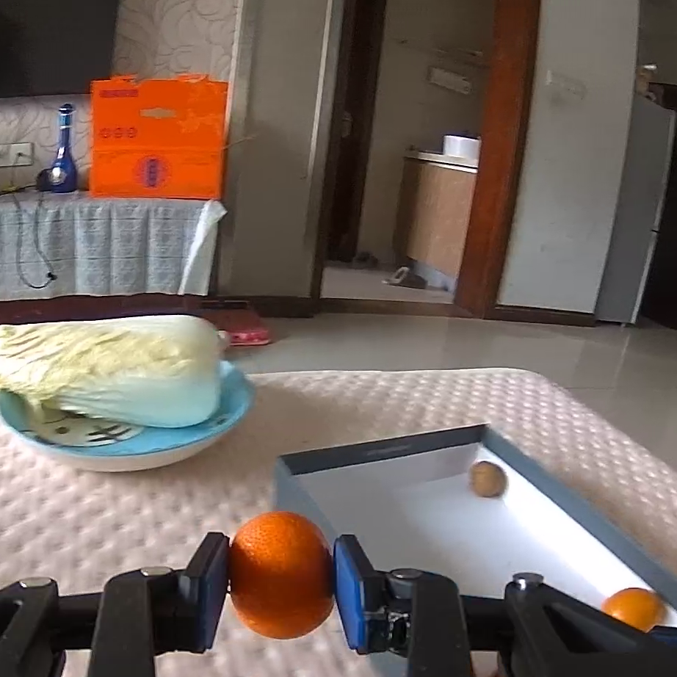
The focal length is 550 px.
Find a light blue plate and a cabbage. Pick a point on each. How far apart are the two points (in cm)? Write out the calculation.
Light blue plate: pixel (73, 434), depth ≈ 40.8 cm
Cabbage: pixel (146, 371), depth ≈ 38.5 cm
Gap in the image plane ≈ 8.1 cm
Depth gap = 40.8 − 38.5 = 2.3 cm
Straight-line distance = √(gap in the image plane² + depth gap²) = √(8.1² + 2.3²) = 8.4 cm
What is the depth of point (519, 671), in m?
0.079
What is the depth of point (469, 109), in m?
3.251
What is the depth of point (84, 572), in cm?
28.7
